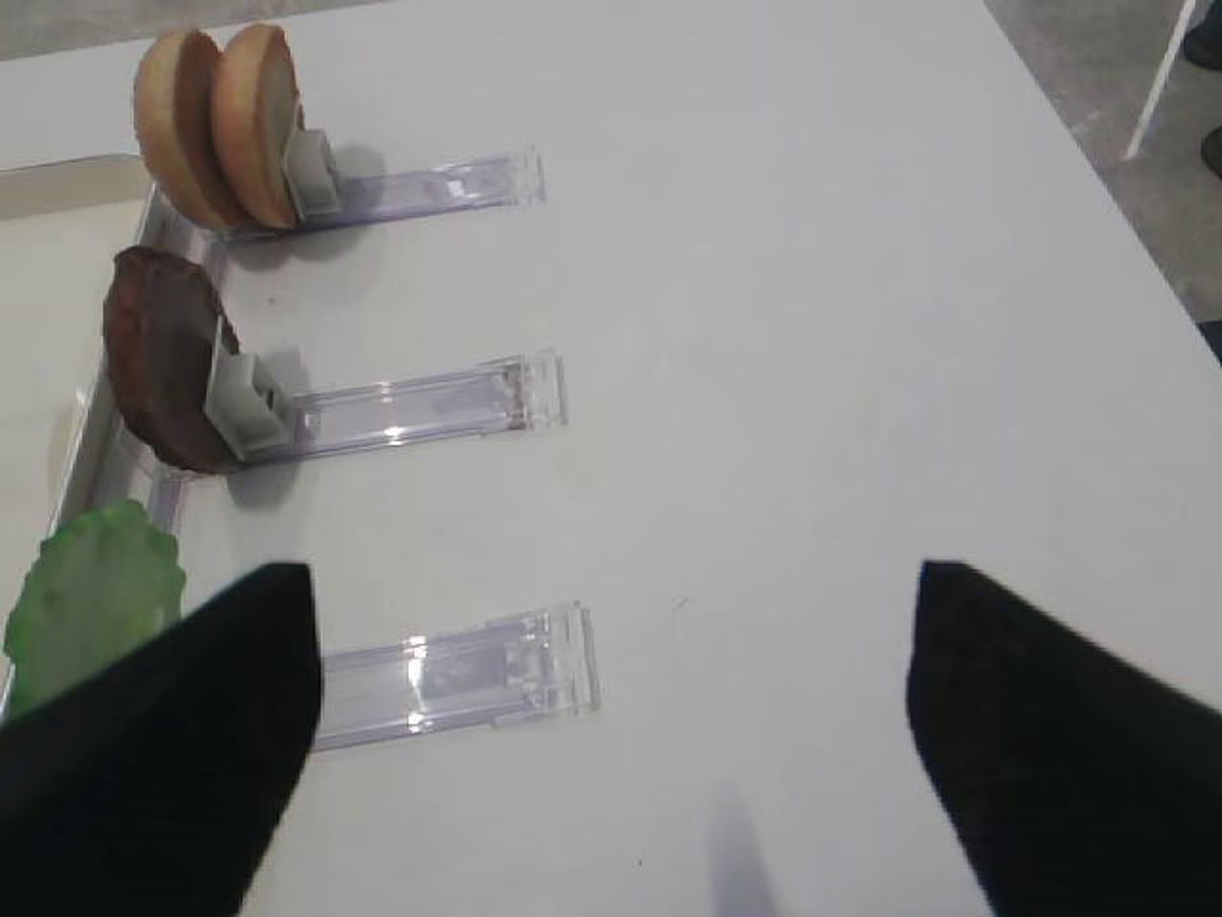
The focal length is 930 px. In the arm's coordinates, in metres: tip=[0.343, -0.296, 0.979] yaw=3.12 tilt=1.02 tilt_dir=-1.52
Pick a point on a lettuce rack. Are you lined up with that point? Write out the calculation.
Lettuce rack: at (459, 669)
Going straight down, the gripper lands at: (688, 911)
Gap right in the picture ≈ -0.080 m
Gap up in the picture ≈ 0.079 m
Picture right, in the arm's axes = (cos(yaw), sin(yaw)) = (cos(3.12), sin(3.12)) = (-1.000, 0.022)
Picture up, in the arm's axes = (-sin(yaw), cos(yaw)) = (-0.022, -1.000)
Move = gap right × picture right + gap up × picture up = -0.080 × (-1.000, 0.022) + 0.079 × (-0.022, -1.000) = (0.078, -0.081) m
Goal = tip + move = (0.343, -0.296) + (0.078, -0.081) = (0.421, -0.377) m
Distance to move = √(0.078² + (-0.081)²) = 0.112 m
Lined up (within 0.02 m)? 0.112 ≥ 0.02, so no
